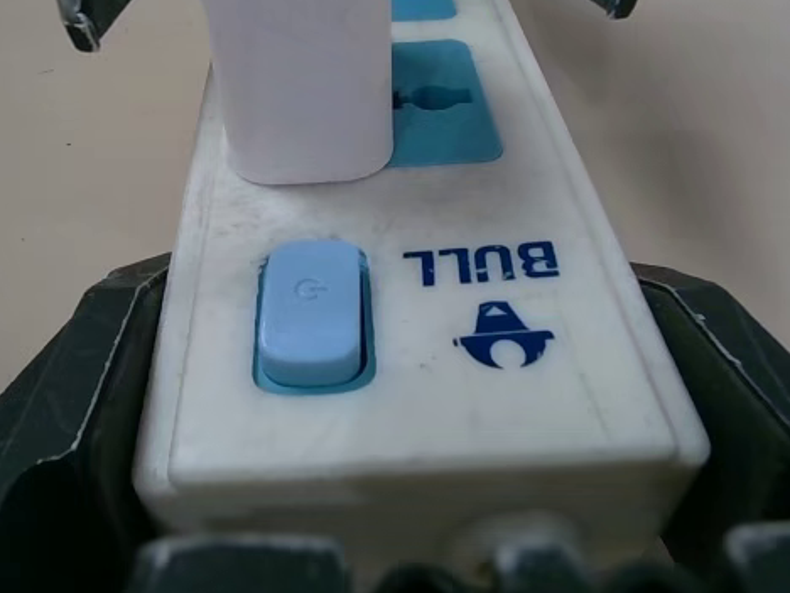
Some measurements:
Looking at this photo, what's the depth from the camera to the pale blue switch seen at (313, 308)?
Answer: around 7.1cm
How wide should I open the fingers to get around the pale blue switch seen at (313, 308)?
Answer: around 1.1cm
